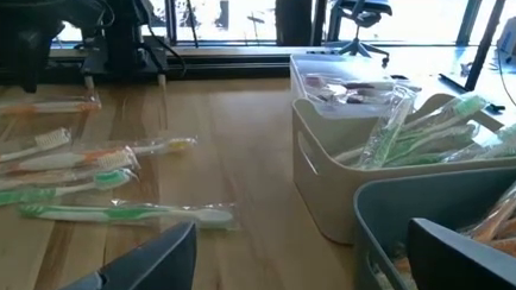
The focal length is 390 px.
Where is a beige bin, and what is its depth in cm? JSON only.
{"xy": [327, 181], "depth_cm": 30.2}
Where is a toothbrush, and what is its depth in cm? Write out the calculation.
Position in the image: (213, 216)
Edges: (20, 210), (232, 216)
Span in the image = sqrt((232 - 20)**2 + (216 - 210)**2) = 212 px
Real span ~ 18.3 cm
Depth = focal length * real span / span in the image = 390 * 18.3 / 212 = 33.7 cm
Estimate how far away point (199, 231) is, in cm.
33.0
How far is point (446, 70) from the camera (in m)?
3.361
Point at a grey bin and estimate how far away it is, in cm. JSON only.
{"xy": [451, 197], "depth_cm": 29.4}
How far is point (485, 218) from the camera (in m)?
0.272
